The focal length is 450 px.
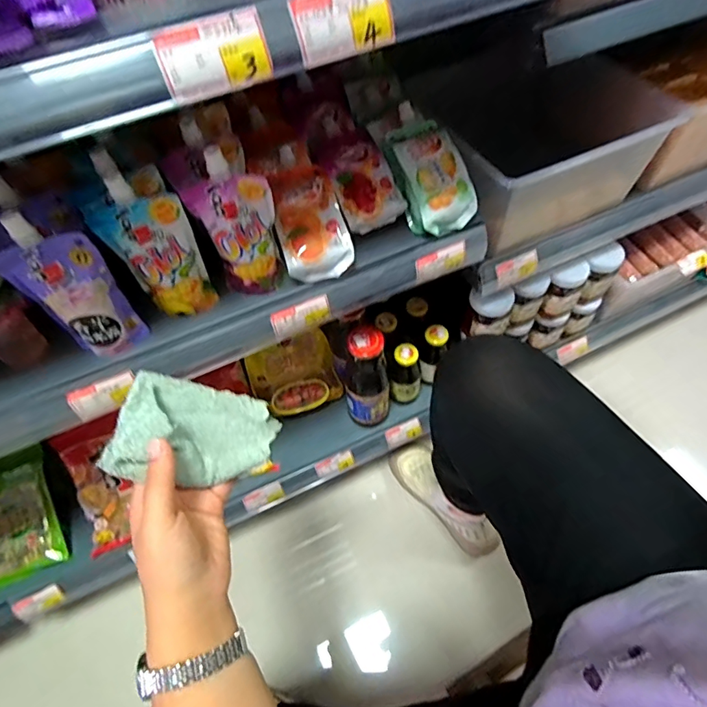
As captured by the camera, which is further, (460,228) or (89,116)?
(460,228)

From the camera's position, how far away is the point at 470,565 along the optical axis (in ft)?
2.750

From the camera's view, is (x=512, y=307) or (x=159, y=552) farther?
(x=512, y=307)

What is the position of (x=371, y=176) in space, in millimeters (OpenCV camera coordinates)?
(23, -218, 550)

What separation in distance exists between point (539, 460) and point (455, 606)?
0.515 m

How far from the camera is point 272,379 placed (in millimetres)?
792

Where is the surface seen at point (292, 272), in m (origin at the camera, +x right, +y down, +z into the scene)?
(-0.070, -0.092, 0.509)

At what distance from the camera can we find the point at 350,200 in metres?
0.540

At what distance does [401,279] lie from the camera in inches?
21.97

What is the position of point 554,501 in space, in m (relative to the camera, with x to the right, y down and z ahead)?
(0.209, 0.153, 0.464)

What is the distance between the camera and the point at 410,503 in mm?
903

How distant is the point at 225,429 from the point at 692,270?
88.9 cm

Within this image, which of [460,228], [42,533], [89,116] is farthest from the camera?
[42,533]

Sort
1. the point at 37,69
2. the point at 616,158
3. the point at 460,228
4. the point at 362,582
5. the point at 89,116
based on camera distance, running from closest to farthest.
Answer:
the point at 37,69, the point at 89,116, the point at 460,228, the point at 616,158, the point at 362,582

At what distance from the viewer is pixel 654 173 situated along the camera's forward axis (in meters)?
0.685

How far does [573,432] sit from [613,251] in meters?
0.458

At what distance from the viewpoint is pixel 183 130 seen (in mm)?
441

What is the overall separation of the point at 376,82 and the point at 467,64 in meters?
0.190

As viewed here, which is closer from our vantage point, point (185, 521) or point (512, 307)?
point (185, 521)

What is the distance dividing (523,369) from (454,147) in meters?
0.288

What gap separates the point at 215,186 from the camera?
428 mm

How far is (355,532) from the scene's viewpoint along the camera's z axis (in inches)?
35.86

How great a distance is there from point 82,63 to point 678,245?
3.255 feet
